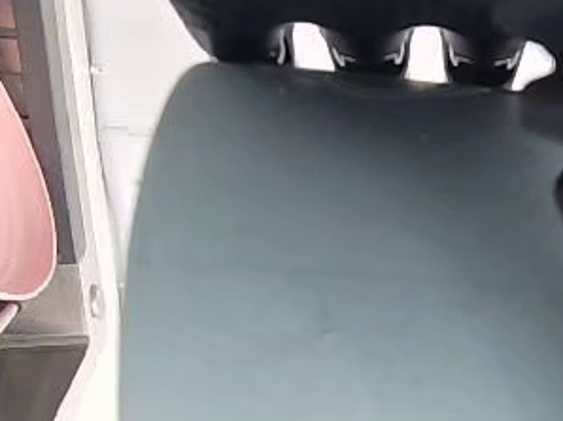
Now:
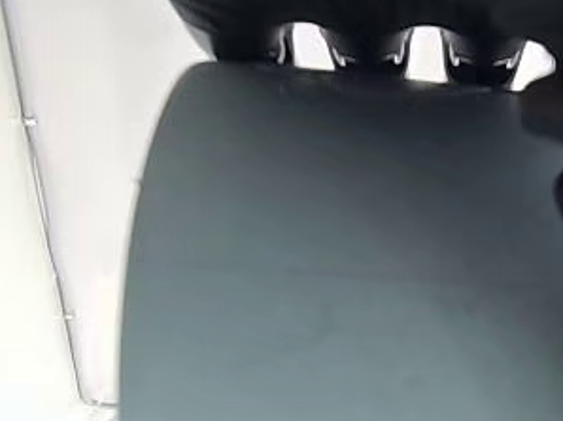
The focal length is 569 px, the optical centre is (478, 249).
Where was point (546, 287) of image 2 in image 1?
moved
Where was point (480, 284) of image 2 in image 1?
moved
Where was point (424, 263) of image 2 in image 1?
moved
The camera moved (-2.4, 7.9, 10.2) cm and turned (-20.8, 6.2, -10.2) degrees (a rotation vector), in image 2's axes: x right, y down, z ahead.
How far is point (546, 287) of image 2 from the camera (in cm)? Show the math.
In image 1: it moved, so can't triangulate
Estimated depth ≈ 7.7 cm
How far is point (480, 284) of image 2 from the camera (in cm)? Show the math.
In image 1: it moved, so can't triangulate
Estimated depth ≈ 7.6 cm
